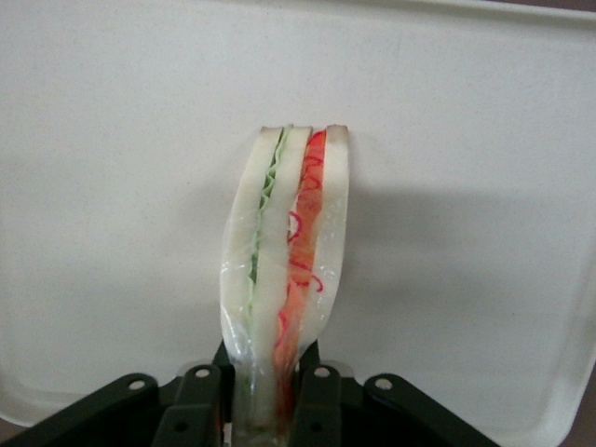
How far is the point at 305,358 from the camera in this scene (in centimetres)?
12.8

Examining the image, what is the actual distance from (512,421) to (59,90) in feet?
1.12

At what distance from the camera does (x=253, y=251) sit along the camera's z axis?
0.453 feet

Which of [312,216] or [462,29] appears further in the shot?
[462,29]

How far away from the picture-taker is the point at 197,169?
198 millimetres

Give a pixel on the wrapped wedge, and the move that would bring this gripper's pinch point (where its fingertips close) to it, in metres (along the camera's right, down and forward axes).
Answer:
(289, 241), offset (0.008, -0.047, -0.023)

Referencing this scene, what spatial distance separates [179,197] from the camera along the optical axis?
202 millimetres

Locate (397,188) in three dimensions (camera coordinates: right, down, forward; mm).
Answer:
(54, -22, 200)

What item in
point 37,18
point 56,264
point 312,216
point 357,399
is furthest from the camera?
point 56,264

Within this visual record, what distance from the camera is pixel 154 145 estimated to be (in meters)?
0.19

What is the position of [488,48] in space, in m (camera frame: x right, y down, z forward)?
(0.095, -0.091, 0.181)

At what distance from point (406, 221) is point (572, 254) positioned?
10.1 centimetres

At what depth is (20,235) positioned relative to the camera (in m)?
0.21

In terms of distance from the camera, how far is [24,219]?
0.20 m

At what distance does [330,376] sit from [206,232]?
12.1 cm

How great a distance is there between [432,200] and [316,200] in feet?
0.28

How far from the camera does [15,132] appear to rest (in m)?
0.19

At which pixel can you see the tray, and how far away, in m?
(112, 185), 0.200 m

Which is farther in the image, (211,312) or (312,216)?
(211,312)
